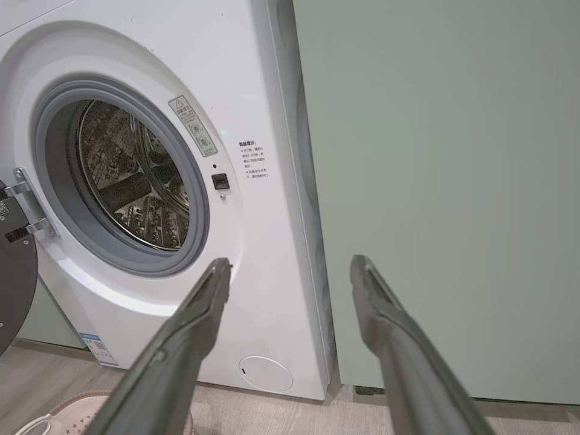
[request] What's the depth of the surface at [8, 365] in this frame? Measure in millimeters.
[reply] About 848 mm from the camera.
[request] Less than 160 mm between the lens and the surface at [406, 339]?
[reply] Yes
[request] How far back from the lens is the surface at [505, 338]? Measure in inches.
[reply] About 16.0 in.
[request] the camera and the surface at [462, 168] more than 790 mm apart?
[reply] No
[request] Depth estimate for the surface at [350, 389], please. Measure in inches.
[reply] Close to 24.0 in.
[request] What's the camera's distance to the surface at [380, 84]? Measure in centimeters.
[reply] Roughly 30.1 cm from the viewpoint.
